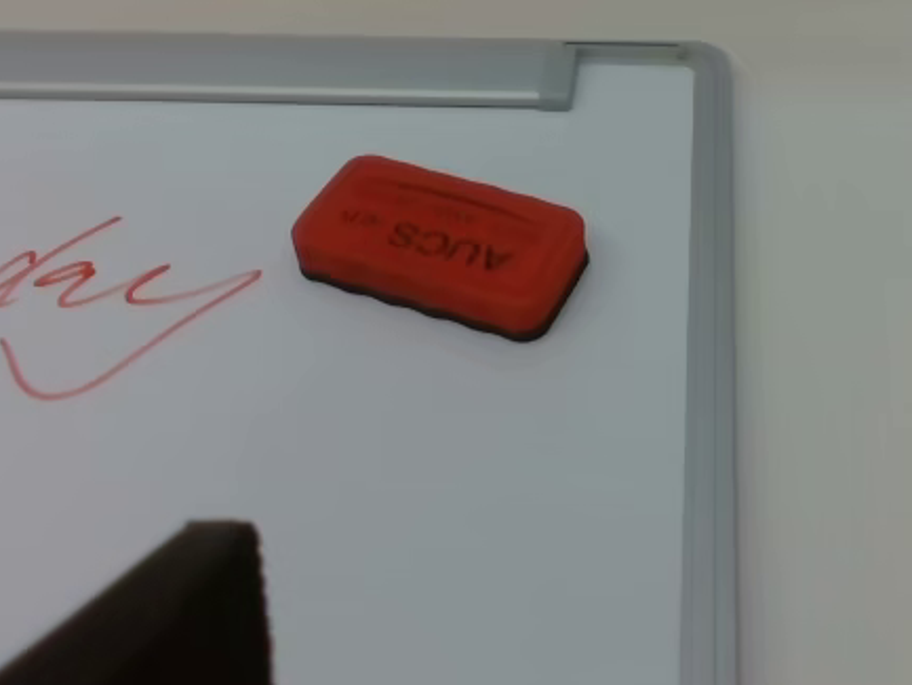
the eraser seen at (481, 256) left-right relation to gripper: left
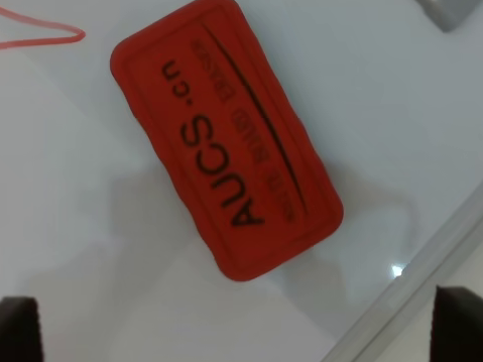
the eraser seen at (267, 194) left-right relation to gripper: right
